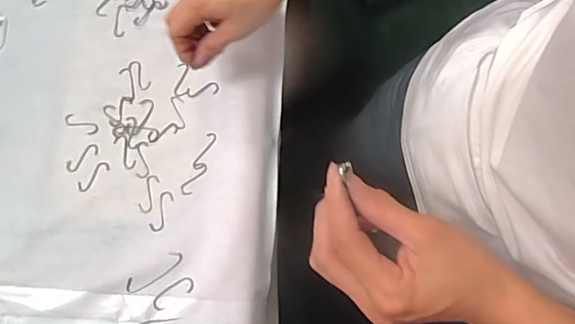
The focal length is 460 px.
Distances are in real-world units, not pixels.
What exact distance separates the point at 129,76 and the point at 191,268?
0.21 meters

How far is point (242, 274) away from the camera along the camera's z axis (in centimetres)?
46.4

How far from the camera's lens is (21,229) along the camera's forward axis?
1.602ft

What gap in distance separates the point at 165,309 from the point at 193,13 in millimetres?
285

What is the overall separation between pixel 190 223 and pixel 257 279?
3.42 inches

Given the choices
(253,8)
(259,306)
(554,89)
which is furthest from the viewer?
(259,306)

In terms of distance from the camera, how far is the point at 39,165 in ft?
1.63

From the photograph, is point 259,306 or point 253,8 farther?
point 259,306

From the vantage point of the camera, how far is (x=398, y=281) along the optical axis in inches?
10.09

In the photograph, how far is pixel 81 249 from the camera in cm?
48.5

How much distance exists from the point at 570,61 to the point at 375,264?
0.15 meters

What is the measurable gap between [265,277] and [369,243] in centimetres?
23.8

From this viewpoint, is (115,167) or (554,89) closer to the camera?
(554,89)

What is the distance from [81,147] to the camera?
0.50m

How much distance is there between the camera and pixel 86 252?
48.5cm

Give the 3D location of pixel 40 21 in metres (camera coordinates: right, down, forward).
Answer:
(-0.280, -0.159, 0.517)

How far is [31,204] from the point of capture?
0.49 meters

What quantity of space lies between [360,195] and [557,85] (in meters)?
0.12

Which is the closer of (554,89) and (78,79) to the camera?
(554,89)

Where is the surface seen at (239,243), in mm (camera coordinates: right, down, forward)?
(-47, 79, 472)

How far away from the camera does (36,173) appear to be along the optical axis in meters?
0.49

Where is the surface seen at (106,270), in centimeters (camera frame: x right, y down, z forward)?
(-18.0, 10.6, 48.1)

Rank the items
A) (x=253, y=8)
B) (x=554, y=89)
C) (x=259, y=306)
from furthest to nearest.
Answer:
(x=259, y=306), (x=253, y=8), (x=554, y=89)
